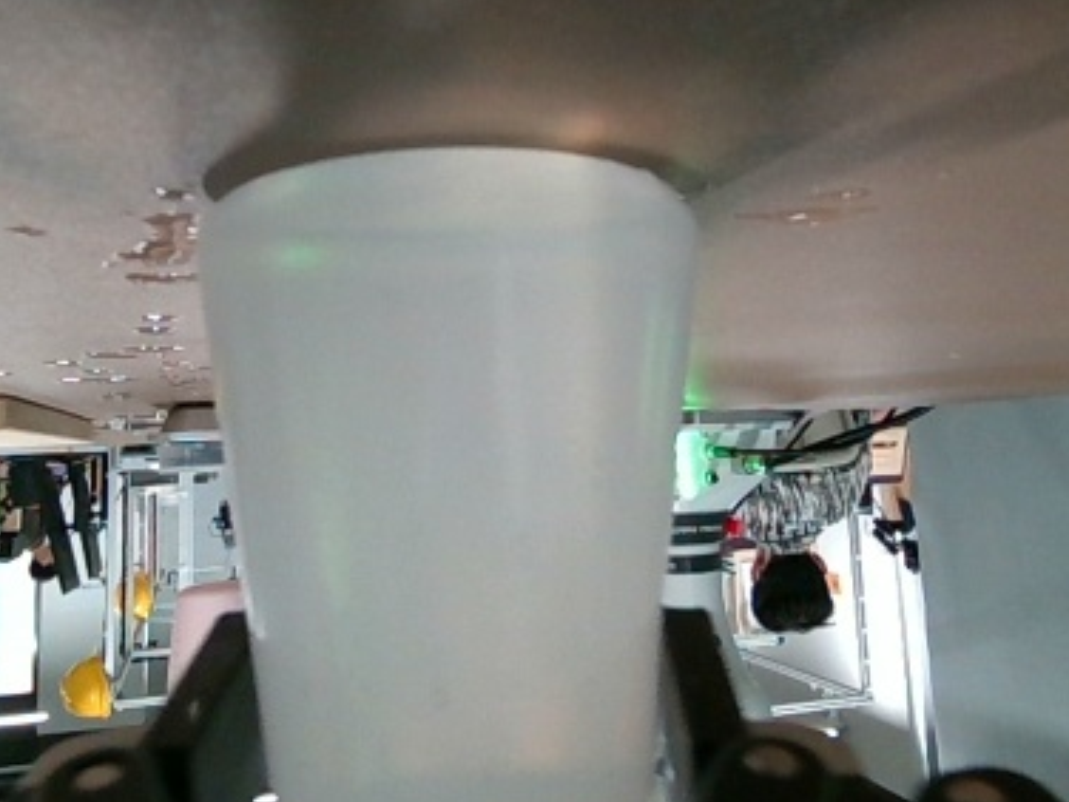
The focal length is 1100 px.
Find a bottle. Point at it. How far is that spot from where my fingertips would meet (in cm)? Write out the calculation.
Where the fingertips would meet: at (466, 652), depth: about 16.4 cm
Bottle: at (447, 419), depth: about 12.3 cm
Ahead = object depth - fingertip depth = 12.3 - 16.4 = -4.1 cm
Right of the fingertips: about 0.1 cm
Down from the fingertips: about -4.1 cm
Straight-line distance = sqrt(ahead^2 + right^2 + down^2) = sqrt((-4.1)^2 + 0.1^2 + (-4.1)^2) = 5.8 cm
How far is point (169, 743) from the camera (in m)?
0.121
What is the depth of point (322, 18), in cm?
9.5
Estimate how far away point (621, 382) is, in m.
0.131
